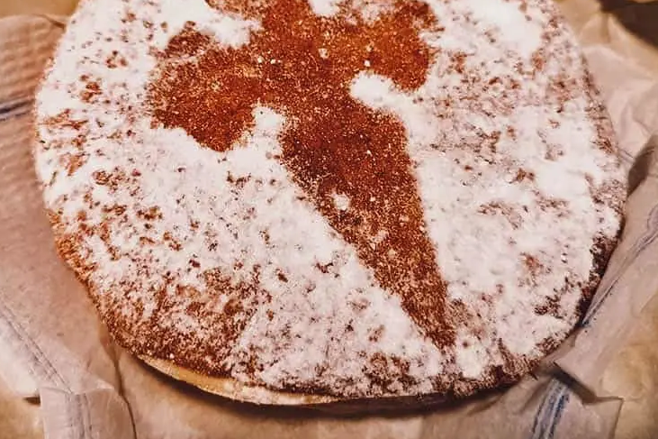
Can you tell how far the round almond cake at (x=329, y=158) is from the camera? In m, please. ~0.186 m.
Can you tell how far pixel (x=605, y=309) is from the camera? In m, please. ~0.182 m.
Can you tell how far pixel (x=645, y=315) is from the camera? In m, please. ~0.180 m.
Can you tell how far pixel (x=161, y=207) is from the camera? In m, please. ~0.181 m.
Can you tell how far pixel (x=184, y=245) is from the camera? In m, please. ~0.179 m.
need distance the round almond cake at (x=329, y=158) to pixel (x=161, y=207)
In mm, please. ~31 mm.
